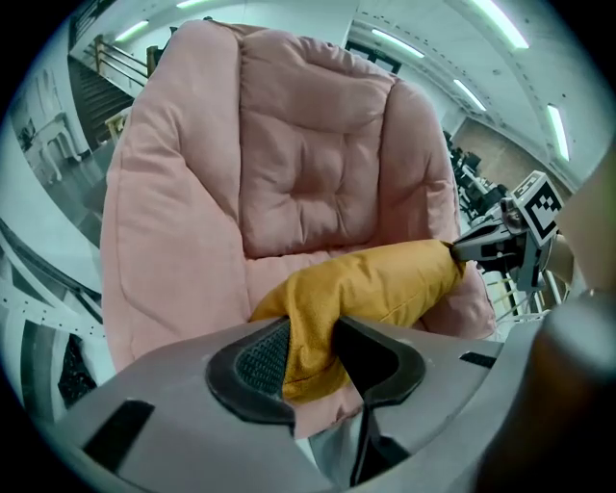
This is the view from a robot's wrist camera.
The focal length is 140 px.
### Can you tell how far the yellow cushion near <308, 332> is from the camera? Tell me briefly.
9.7 centimetres, roughly.

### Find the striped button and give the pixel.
I can't find the striped button in this picture.

### Say the depth of pixel <346, 149>. Tell me briefly.
About 30.2 centimetres from the camera.

### I want to know how far the pink backrest near <308, 165> is from pixel <312, 246>. Tell me briefly.
Approximately 19.0 centimetres.

